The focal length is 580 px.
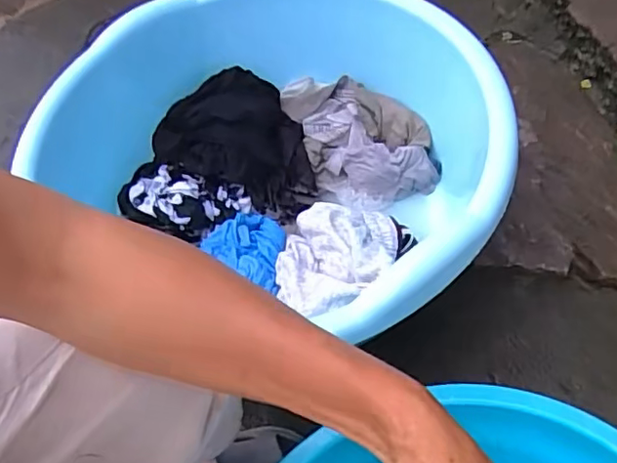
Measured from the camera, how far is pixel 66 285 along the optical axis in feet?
1.005

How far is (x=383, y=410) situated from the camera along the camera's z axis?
278 mm

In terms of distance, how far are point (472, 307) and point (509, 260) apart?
0.295ft

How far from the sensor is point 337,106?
89.8cm

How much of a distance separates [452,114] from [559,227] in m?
0.225

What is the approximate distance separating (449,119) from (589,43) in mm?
411

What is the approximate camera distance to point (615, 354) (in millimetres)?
717

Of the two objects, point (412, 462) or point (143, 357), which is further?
point (143, 357)

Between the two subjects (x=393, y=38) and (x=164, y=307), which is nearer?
(x=164, y=307)

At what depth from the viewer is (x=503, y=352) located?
0.724 m

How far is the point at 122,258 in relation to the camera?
30.9 cm

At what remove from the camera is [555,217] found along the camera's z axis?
823 mm

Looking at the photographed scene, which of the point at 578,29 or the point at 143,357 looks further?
the point at 578,29

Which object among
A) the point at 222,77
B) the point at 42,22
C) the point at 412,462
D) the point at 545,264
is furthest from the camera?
the point at 42,22

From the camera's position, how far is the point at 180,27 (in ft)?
2.838

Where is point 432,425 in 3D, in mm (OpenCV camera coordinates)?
(61, 94, 273)

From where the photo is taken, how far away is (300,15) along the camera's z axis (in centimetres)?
85.7

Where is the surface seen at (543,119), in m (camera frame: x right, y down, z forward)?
(0.398, -0.187, 0.959)

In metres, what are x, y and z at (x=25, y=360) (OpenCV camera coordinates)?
(-0.165, 0.078, 0.361)

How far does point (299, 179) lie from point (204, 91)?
0.620 feet

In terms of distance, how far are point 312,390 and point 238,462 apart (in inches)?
17.12

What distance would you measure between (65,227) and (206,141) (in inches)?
22.20

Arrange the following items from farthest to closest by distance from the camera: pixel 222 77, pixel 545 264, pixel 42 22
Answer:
1. pixel 42 22
2. pixel 222 77
3. pixel 545 264
